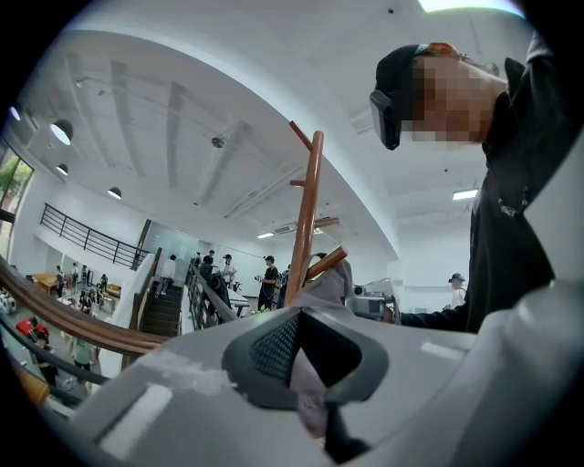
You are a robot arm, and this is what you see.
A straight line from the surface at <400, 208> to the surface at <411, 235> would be 78 cm long.
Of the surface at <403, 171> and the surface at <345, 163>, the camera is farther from the surface at <403, 171>.
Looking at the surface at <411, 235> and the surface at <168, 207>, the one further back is the surface at <168, 207>.
